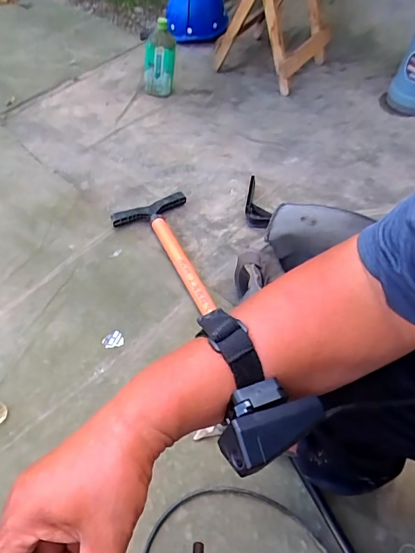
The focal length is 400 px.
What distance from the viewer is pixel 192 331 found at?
869 millimetres

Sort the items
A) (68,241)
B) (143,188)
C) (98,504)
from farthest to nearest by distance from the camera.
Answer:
(143,188) → (68,241) → (98,504)

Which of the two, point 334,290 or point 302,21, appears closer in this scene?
point 334,290

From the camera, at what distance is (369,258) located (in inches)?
11.04

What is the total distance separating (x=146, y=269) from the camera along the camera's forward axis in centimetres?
98.8

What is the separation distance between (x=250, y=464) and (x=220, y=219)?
880 mm

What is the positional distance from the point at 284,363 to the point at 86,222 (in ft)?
2.94

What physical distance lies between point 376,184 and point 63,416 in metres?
0.98

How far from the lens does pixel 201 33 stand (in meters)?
1.66

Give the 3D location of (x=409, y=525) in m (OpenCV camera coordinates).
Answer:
(0.333, 0.413, 0.660)

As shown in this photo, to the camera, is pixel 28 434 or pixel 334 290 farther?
pixel 28 434

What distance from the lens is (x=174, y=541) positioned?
0.62m

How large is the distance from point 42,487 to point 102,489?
3.6 centimetres

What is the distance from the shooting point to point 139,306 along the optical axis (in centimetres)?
92.1

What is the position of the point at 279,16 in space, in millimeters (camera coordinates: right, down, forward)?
(203, -744, 1207)

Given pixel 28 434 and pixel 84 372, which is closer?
pixel 28 434

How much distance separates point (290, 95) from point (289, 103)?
24 millimetres

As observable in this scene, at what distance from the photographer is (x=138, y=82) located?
1451 millimetres

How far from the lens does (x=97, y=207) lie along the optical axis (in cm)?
111.2

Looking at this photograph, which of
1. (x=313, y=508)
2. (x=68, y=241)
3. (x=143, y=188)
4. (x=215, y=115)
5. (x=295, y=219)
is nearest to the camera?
(x=313, y=508)

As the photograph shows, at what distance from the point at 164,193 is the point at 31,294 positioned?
0.44 m

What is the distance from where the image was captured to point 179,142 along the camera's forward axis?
1268 millimetres

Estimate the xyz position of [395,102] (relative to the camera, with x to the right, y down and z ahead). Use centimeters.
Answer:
(55.2, -51.2, 124.8)
